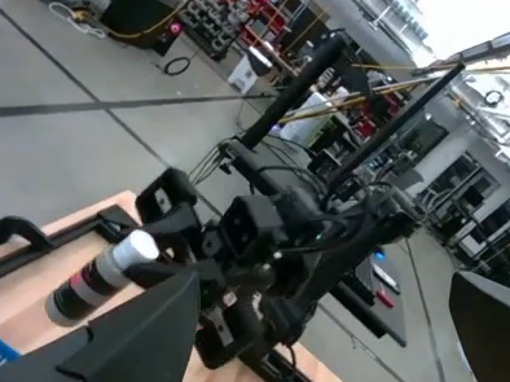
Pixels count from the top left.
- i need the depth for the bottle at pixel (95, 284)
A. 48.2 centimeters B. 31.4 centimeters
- B.
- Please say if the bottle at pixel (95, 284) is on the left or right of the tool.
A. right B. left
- B.
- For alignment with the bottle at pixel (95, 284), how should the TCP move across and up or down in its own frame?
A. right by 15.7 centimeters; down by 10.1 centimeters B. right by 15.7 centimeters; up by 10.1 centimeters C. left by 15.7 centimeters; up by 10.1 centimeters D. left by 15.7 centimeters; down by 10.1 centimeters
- D.
